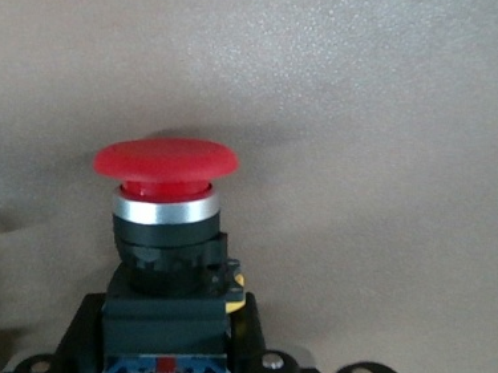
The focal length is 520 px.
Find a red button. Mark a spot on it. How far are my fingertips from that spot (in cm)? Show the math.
Where the fingertips would meet: at (168, 320), depth ≈ 16.4 cm
Red button: at (160, 170), depth ≈ 13.4 cm
Forward = object depth - fingertip depth = 13.4 - 16.4 = -3.0 cm
Right of the fingertips ≈ 0.0 cm
Down from the fingertips ≈ -5.0 cm
Straight-line distance = √(forward² + right² + down²) = √((-3.0)² + 0.0² + (-5.0)²) = 5.8 cm
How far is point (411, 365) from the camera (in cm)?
16.9
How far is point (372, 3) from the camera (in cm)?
15.9
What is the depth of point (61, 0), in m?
0.16
